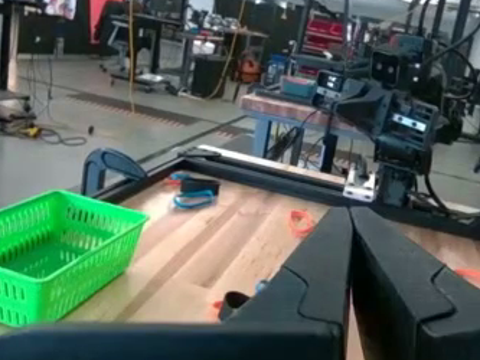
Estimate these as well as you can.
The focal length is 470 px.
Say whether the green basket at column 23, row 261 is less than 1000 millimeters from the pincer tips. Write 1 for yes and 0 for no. 1
